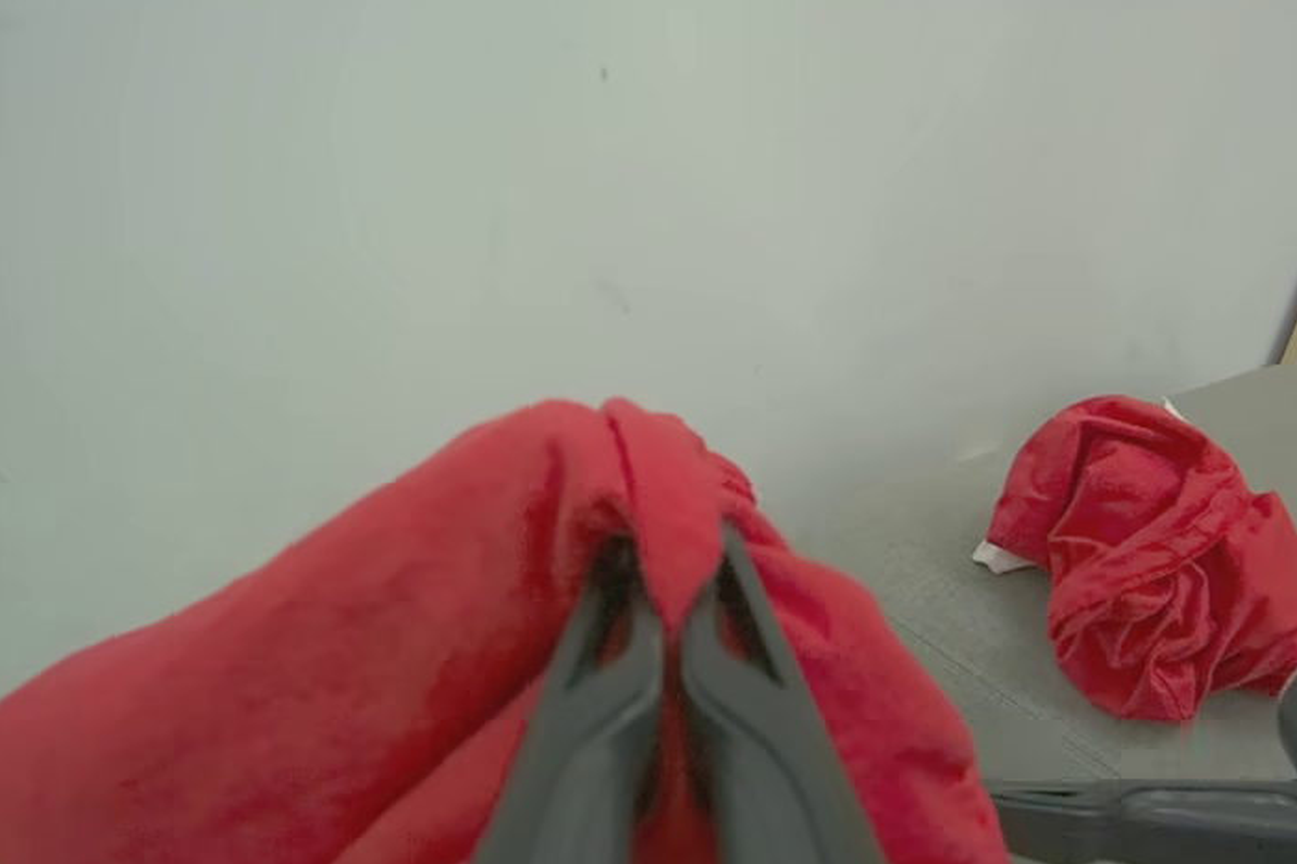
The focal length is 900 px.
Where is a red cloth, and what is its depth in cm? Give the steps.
Pixel: (1170, 552)
Endpoints: (1070, 409), (1231, 688)
Size in the image = √((1231 - 1070)² + (688 - 409)²) = 322 px
Physical size ≈ 16.2 cm
Depth = focal length × physical size / size in the image = 900 × 16.2 / 322 = 45.3 cm
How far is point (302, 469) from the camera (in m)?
0.621
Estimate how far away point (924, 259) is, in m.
0.910
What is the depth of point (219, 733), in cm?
10.3
